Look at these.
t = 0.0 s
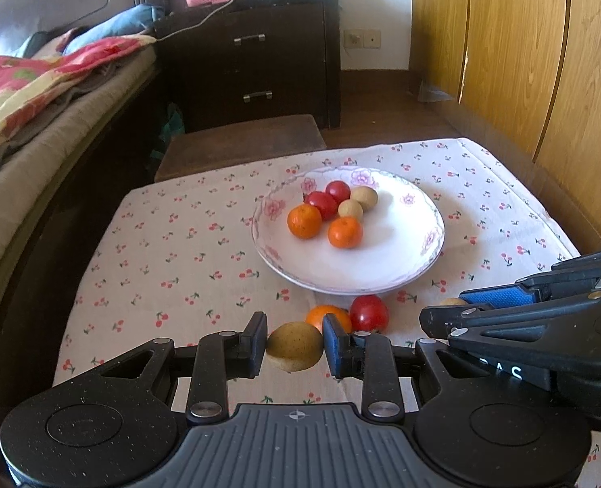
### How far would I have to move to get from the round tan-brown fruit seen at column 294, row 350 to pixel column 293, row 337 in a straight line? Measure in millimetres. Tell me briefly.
I'd say 6 mm.

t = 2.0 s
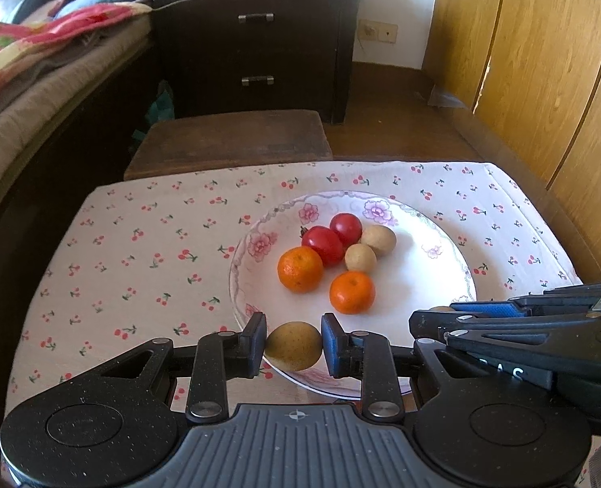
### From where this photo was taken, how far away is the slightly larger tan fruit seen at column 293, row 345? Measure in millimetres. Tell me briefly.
I'd estimate 136 mm.

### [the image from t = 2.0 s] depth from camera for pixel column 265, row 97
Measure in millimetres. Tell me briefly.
About 833 mm from the camera.

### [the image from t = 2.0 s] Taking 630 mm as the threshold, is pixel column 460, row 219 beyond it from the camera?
No.

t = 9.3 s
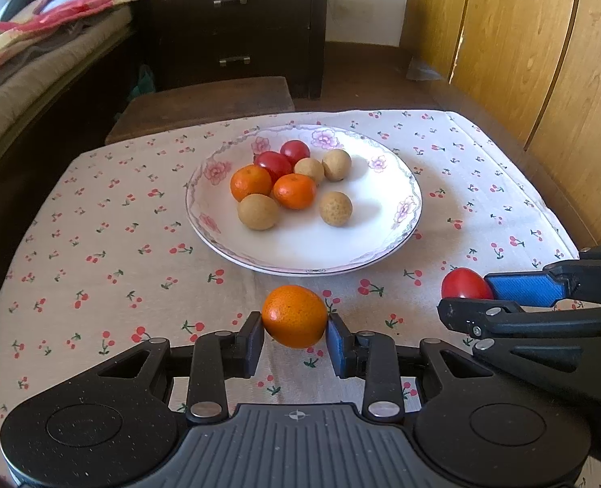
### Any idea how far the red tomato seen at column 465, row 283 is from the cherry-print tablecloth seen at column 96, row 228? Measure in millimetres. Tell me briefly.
Straight line: 301 mm.

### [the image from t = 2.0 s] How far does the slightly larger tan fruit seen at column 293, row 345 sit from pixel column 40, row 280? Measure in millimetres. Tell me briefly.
Somewhere around 315 mm.

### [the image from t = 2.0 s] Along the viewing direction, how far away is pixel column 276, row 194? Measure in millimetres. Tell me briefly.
Its depth is about 322 mm.

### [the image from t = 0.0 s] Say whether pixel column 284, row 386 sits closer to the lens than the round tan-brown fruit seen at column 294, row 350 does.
No.

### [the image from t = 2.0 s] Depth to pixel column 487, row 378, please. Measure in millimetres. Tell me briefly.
I'd estimate 65 mm.

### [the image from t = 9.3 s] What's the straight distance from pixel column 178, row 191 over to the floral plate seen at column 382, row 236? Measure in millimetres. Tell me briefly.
I get 196 mm.

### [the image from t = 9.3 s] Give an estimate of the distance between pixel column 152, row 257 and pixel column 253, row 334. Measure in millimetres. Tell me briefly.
That's roughly 146 mm.

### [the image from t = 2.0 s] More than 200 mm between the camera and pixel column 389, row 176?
Yes.

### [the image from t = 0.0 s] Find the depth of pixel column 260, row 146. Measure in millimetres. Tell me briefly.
Its depth is about 467 mm.

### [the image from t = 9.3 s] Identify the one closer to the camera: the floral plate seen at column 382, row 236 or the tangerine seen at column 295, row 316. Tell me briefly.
That's the tangerine.

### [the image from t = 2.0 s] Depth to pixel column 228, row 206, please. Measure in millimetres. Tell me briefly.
Its depth is about 310 mm.

